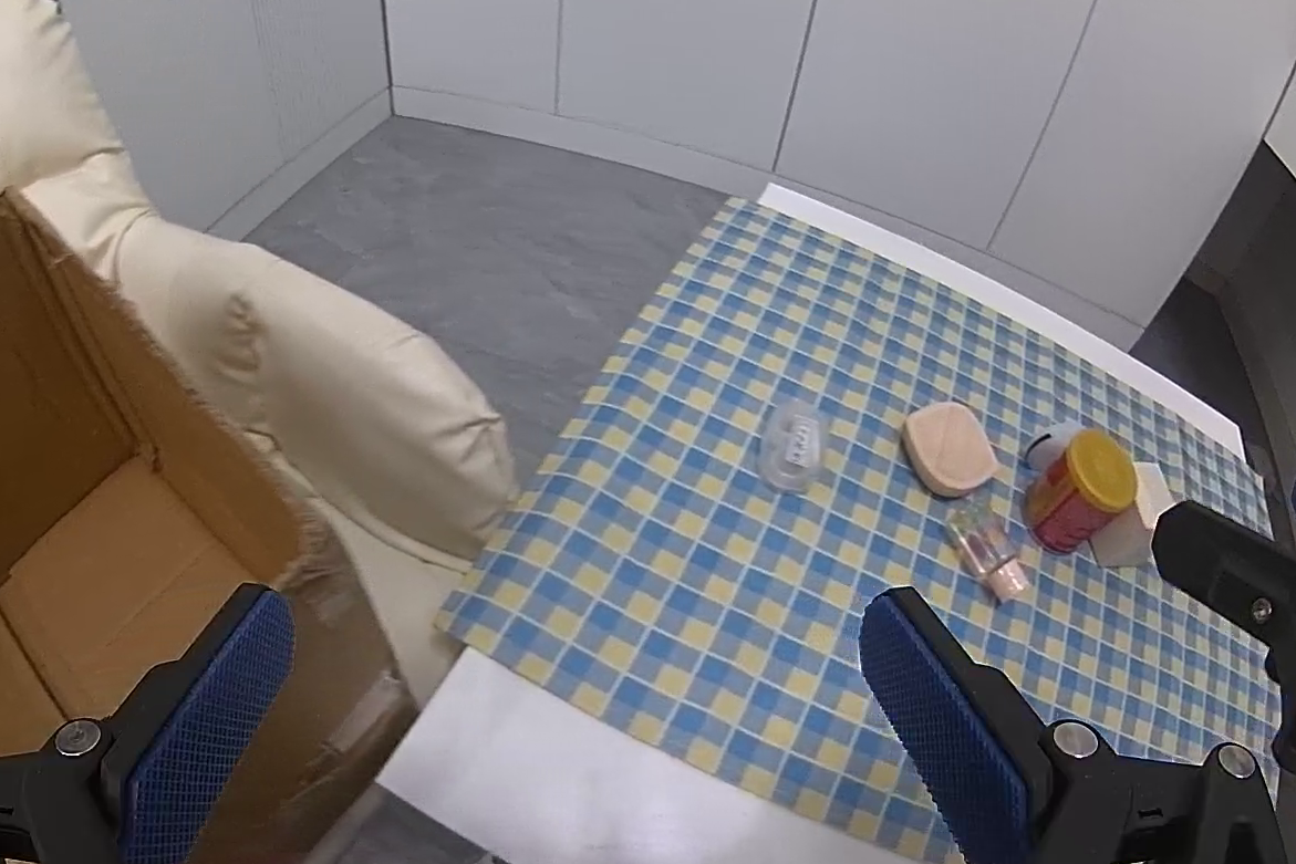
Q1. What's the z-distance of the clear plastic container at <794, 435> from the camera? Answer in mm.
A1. 369

